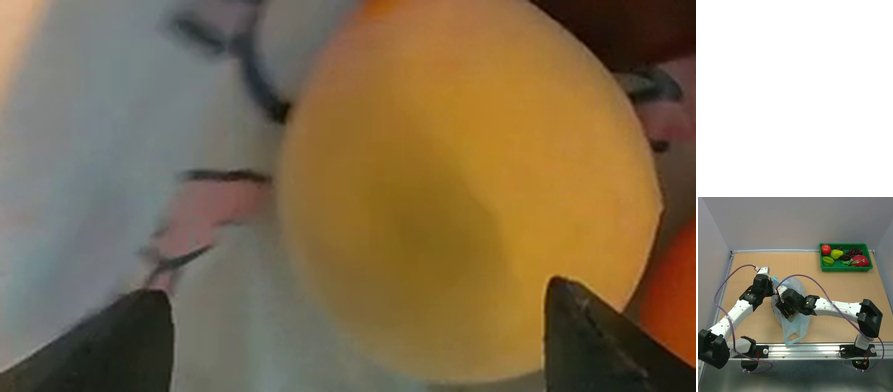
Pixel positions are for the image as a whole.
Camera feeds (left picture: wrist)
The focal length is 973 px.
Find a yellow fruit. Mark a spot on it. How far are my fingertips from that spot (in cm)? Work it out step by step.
Where the fingertips would meet: pixel (355, 309), depth: about 14.9 cm
Yellow fruit: pixel (459, 180), depth: about 17.2 cm
Forward = object depth - fingertip depth = 17.2 - 14.9 = 2.3 cm
Right of the fingertips: about 1.8 cm
Down from the fingertips: about -2.0 cm
Straight-line distance = sqrt(forward^2 + right^2 + down^2) = sqrt(2.3^2 + 1.8^2 + (-2.0)^2) = 3.5 cm
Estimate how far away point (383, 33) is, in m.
0.183
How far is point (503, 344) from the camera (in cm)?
17.9
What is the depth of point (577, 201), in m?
0.170
